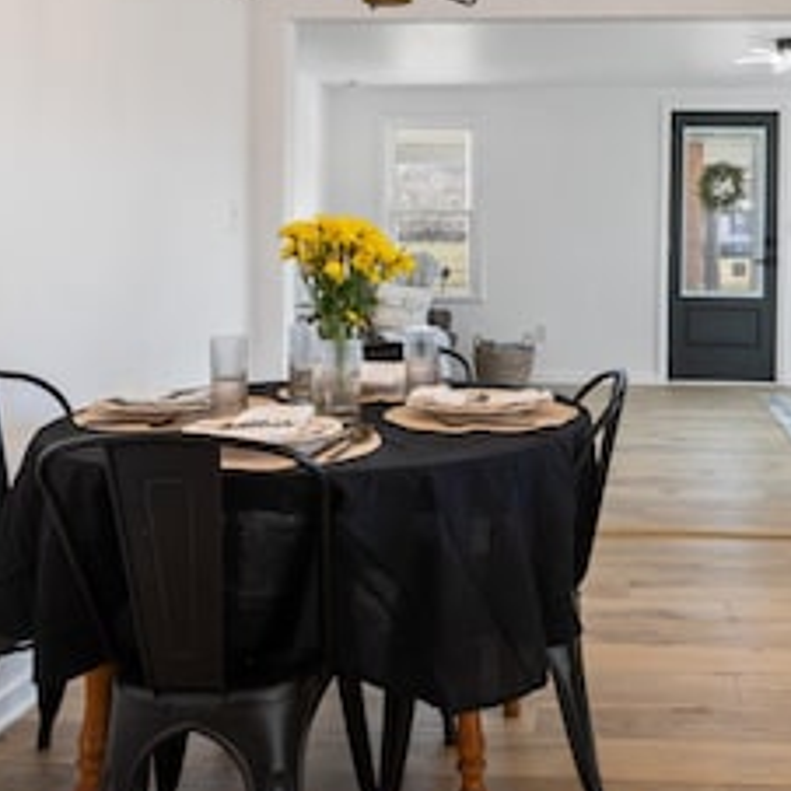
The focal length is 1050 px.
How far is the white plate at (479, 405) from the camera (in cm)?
217.4
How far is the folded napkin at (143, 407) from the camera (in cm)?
210.7
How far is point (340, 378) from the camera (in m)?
2.199
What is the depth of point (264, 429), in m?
1.903
